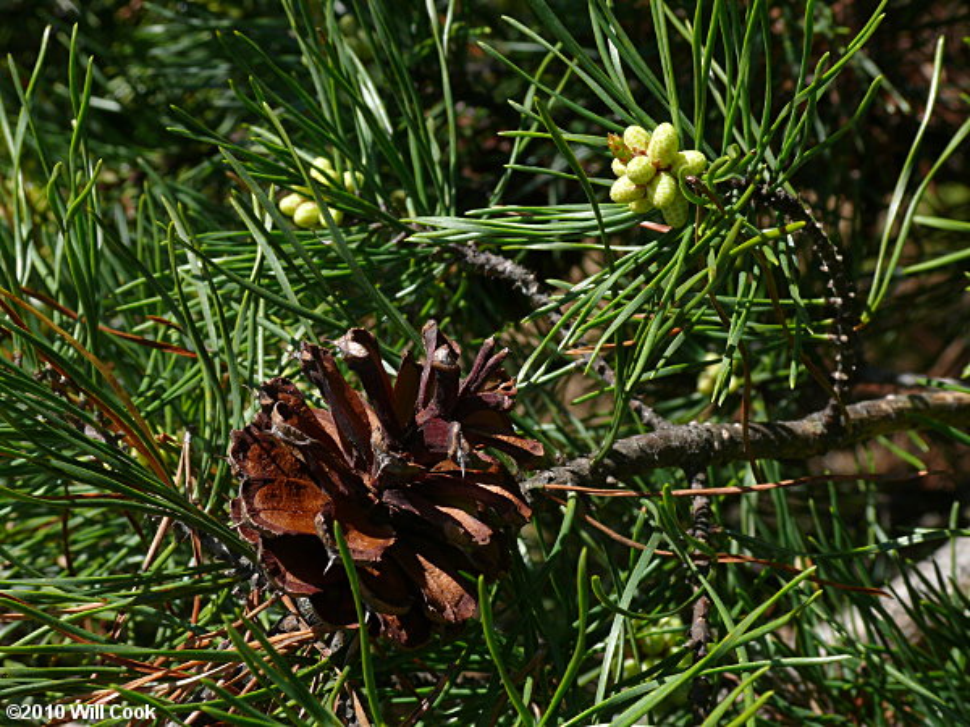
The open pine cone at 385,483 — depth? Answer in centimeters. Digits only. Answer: 27.1
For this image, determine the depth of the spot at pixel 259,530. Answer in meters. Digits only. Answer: 0.262
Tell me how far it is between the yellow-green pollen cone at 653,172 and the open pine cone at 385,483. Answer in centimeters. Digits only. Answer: 7.5
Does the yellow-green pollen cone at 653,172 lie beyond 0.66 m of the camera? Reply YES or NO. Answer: NO
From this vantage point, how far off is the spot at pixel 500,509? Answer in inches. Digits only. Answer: 10.6
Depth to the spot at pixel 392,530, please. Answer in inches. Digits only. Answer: 10.7
